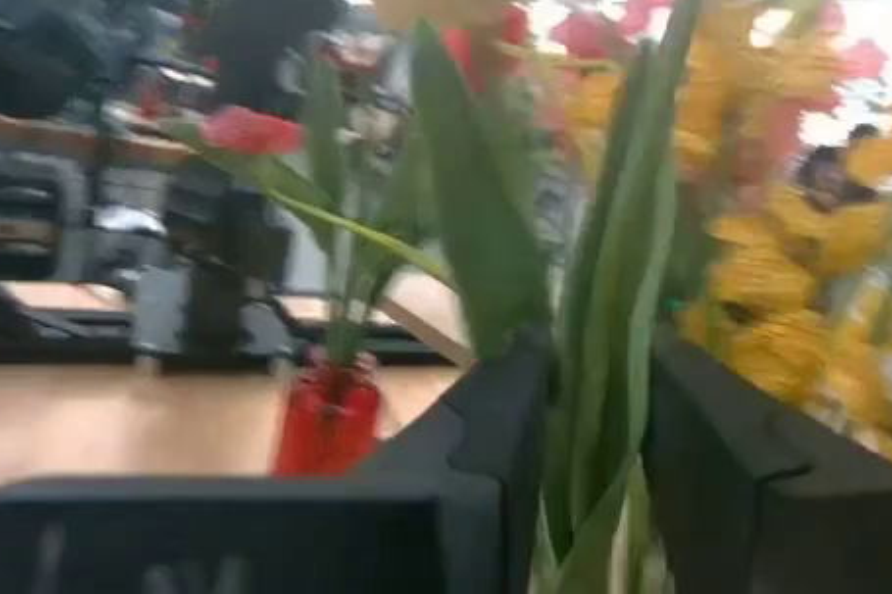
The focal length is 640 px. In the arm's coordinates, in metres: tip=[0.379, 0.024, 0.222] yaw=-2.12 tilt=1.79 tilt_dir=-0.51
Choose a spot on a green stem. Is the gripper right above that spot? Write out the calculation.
Green stem: pixel (614, 359)
Where the gripper would land: below the image
Error right in the image ≈ 0.000 m
Error up in the image ≈ -0.017 m, ignoring height (the point only appears above the landing spot because of the viewpoint)
Image right, in the arm's axes = (cos(yaw), sin(yaw)) = (cos(-2.12), sin(-2.12)) = (-0.522, -0.853)
Image up, in the arm's axes = (-sin(yaw), cos(yaw)) = (0.853, -0.522)
Move = error right × image right + error up × image up = 0.000 × (-0.522, -0.853) + (-0.017) × (0.853, -0.522) = (-0.015, 0.009) m
New position = tip + move = (0.379, 0.024) + (-0.015, 0.009) = (0.364, 0.033) m
Distance to move = √((-0.015)² + 0.009²) = 0.017 m
Lined up (within 0.02 m)? 0.017 < 0.02, so yes
